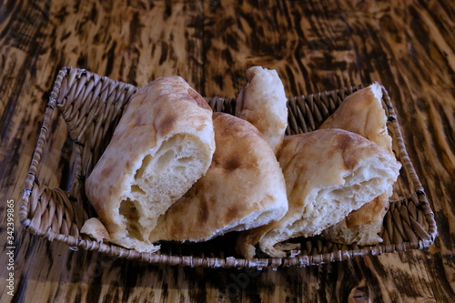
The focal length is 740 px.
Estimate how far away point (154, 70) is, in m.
0.816
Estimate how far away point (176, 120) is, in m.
0.525
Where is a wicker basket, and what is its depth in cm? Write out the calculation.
Pixel: (96, 129)
Endpoints: (34, 158), (430, 213)
Size in the image = √((430 − 34)² + (213 − 158)²) = 400 px
Physical size ≈ 33.1 cm
Distance from the camera = focal length × physical size ÷ size in the image = 740 × 33.1 ÷ 400 = 61.2 cm
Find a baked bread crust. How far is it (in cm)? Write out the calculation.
Pixel: (151, 160)
Endpoints: (111, 240), (187, 84)
Size in the image = √((187 − 111)² + (240 − 84)²) = 174 px
Physical size ≈ 12.7 cm
Distance from the camera = focal length × physical size ÷ size in the image = 740 × 12.7 ÷ 174 = 54.0 cm
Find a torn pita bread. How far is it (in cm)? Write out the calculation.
Pixel: (322, 186)
Endpoints: (240, 253), (375, 144)
Size in the image = √((375 − 240)² + (253 − 144)²) = 174 px
Physical size ≈ 12.9 cm
Distance from the camera = focal length × physical size ÷ size in the image = 740 × 12.9 ÷ 174 = 54.9 cm
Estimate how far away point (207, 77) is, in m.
0.814
